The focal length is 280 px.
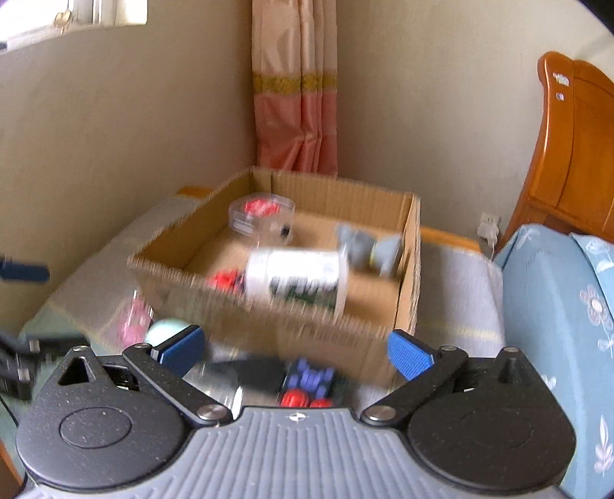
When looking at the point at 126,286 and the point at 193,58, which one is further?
the point at 193,58

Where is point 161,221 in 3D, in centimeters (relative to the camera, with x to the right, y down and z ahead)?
(-21.7, -6.6, 42.4)

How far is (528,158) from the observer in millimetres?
721

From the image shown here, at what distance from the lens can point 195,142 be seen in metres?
0.603

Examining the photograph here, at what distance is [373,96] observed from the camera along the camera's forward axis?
85.7cm

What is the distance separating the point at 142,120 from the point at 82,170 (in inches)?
6.12

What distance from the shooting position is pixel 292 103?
662mm

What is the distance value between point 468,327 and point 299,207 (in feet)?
0.939

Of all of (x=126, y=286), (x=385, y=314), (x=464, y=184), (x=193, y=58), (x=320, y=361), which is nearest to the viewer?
(x=320, y=361)

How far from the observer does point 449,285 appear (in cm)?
32.7

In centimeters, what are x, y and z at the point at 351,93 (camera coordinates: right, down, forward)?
(19.6, -60.2, 88.0)

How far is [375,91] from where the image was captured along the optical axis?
0.844 meters

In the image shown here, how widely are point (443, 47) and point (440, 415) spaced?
105.4 cm

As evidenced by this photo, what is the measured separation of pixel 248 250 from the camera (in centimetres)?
34.6

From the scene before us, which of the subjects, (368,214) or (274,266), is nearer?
(274,266)

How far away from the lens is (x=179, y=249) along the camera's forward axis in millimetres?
304

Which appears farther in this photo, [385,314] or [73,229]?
[73,229]

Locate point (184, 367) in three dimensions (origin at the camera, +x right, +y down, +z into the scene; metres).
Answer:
(-0.046, 0.043, 0.105)

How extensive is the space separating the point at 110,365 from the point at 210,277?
237 millimetres

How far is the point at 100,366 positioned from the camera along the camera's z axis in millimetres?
69

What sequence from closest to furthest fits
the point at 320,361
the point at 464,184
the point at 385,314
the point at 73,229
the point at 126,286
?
the point at 320,361 → the point at 385,314 → the point at 126,286 → the point at 73,229 → the point at 464,184

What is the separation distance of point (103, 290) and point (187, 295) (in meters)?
0.174

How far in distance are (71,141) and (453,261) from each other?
0.607 meters
